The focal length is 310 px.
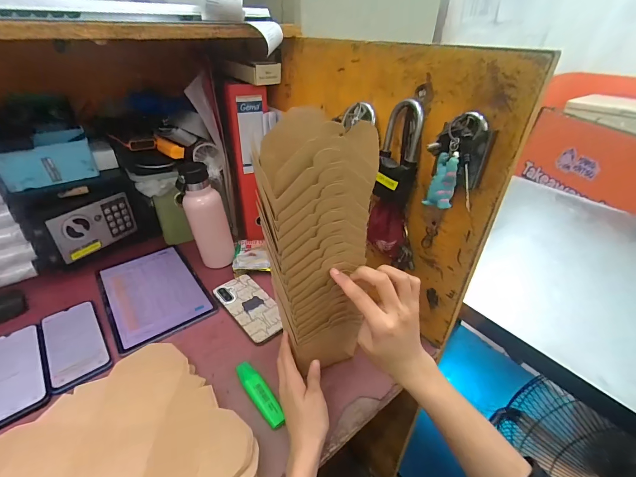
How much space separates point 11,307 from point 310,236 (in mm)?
615

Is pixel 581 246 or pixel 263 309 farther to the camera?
pixel 581 246

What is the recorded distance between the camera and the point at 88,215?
614mm

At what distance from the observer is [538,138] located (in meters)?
1.319

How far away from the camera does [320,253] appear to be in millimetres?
319

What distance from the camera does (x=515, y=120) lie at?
0.322 m

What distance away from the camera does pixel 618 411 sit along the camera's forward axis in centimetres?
39.4

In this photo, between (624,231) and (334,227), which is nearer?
(334,227)

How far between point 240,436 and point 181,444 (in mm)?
71

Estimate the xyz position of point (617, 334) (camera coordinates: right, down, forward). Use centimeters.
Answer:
(84.0, 26.9, 87.5)

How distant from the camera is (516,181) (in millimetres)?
1059

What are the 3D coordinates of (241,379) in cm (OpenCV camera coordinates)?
(-11.0, 20.4, 45.2)

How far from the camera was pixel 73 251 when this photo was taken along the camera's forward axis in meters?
0.606

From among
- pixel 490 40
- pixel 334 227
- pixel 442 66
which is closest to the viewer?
pixel 334 227

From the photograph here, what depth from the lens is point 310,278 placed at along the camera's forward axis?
341mm

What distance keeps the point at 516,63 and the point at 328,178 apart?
0.731 ft

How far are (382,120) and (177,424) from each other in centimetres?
48.5

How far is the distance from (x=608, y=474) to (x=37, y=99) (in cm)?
135.8

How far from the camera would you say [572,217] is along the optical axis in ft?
2.994

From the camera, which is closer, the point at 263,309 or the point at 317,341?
the point at 317,341

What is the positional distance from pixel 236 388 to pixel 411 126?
0.437m

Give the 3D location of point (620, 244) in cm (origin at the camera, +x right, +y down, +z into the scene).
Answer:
(79.9, 1.5, 82.4)

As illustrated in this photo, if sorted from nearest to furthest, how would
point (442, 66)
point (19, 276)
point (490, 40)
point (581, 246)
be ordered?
point (442, 66) < point (19, 276) < point (581, 246) < point (490, 40)
